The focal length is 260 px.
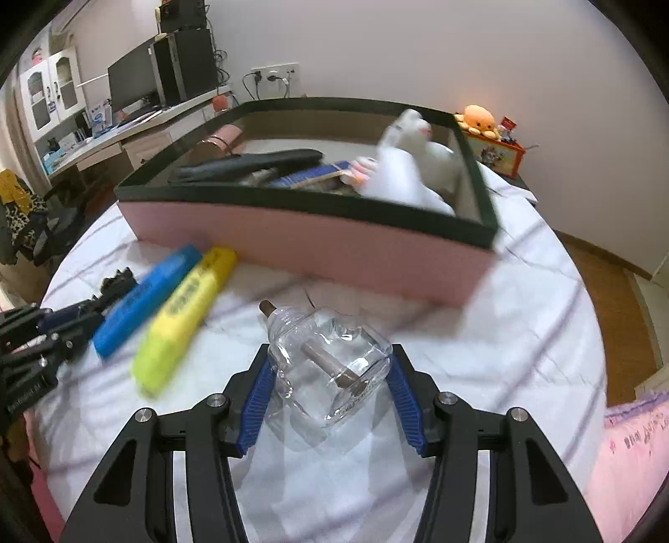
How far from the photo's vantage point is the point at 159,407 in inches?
4.02

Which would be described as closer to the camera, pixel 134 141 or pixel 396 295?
pixel 396 295

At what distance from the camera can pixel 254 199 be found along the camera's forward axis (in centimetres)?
12.2

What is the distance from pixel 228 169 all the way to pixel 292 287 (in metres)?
0.105

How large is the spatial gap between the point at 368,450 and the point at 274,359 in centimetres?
5.7

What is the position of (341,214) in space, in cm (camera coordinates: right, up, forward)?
(0.6, 3.2, 11.3)

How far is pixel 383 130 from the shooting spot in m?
0.263

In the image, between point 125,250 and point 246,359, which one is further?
point 125,250

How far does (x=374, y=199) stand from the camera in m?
0.105

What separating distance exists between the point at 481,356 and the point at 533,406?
0.144 ft

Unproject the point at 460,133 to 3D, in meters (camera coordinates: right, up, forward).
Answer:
(0.123, 0.144, 0.188)

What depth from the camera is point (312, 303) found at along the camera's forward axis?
0.463ft

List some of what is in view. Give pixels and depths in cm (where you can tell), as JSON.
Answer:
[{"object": "clear glass bottle", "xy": [330, 368]}, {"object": "small colourful box", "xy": [501, 157], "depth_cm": 81.4}]

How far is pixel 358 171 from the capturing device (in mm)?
180

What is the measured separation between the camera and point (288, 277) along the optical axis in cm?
15.3

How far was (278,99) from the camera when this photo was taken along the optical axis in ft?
0.879

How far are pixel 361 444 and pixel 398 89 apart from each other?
4.152 ft

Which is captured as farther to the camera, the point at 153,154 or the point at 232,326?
the point at 153,154
